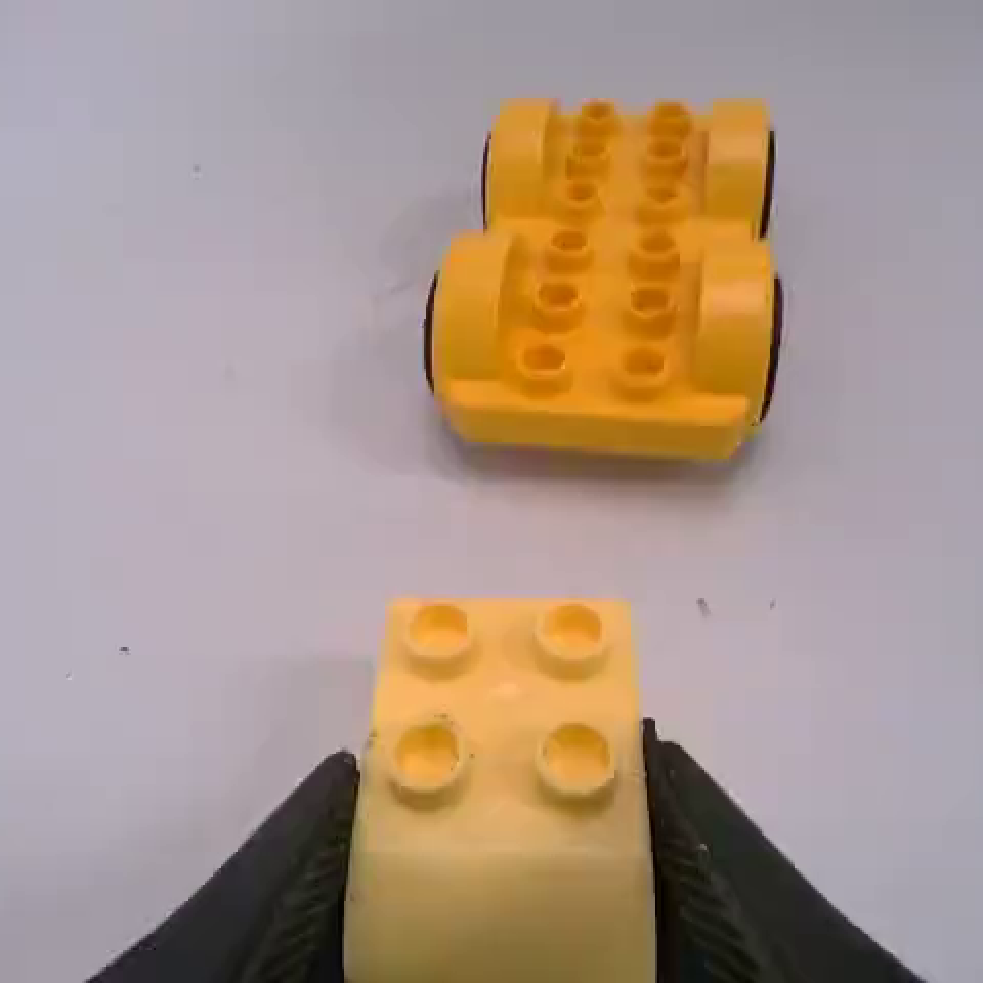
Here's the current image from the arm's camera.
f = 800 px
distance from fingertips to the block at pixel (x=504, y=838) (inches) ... 0.4
